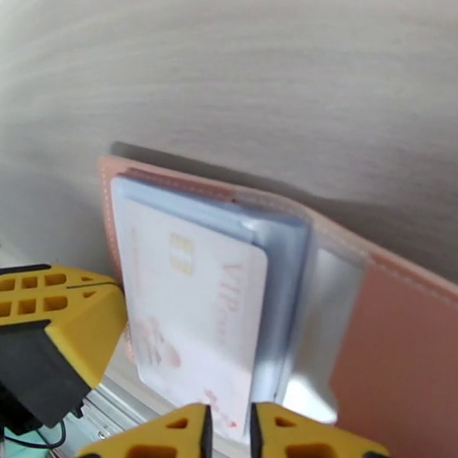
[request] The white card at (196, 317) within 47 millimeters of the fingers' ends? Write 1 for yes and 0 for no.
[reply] 1
